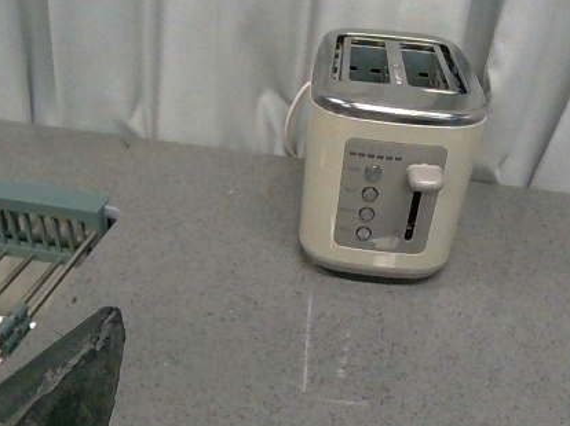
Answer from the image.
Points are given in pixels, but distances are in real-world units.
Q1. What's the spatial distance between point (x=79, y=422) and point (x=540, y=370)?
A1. 452 mm

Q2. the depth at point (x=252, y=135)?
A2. 777 mm

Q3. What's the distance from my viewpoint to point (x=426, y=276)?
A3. 549 mm

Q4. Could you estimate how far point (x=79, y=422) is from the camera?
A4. 82 mm

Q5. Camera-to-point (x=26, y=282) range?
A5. 625 mm

